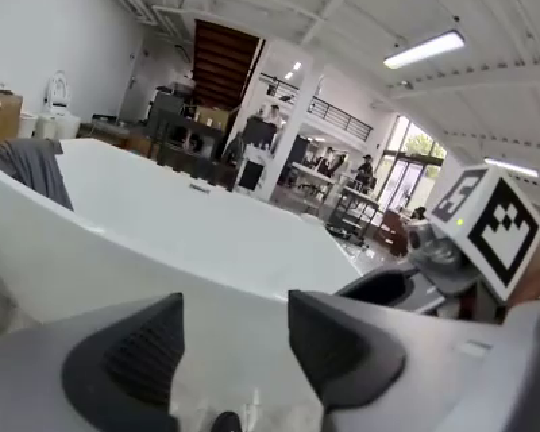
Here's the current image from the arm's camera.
Operator: Find the depth of the spot at pixel <220, 277>. Reply in plain English.
Robot: About 0.42 m from the camera.
Operator: Which is farther out, the spot at pixel <216, 15> or the spot at pixel <165, 282>? Reply in plain English.
Robot: The spot at pixel <216, 15> is the farther one.
Operator: Of the spot at pixel <66, 76> and the spot at pixel <142, 308>, which has the smaller depth? Reply in plain English.
Robot: The spot at pixel <142, 308> is closer to the camera.
Operator: Quick one: the spot at pixel <350, 99> or the spot at pixel <215, 42>, which is farther out from the camera? Reply in plain English.
Robot: That would be the spot at pixel <350, 99>.
Operator: Measure the straight-line distance from the spot at pixel <165, 282> to the spot at pixel <350, 99>. Reply in plain English.
Robot: It's about 5.95 m.
Operator: In three-dimensional space, how far apart are the spot at pixel <215, 42> and the spot at pixel <216, 15>? Reply in plain English.
Robot: Straight line: 0.89 m.
Operator: For the log: distance between the spot at pixel <220, 277> and the spot at pixel <142, 308>? Reply in plain English.
Robot: The distance is about 0.37 m.
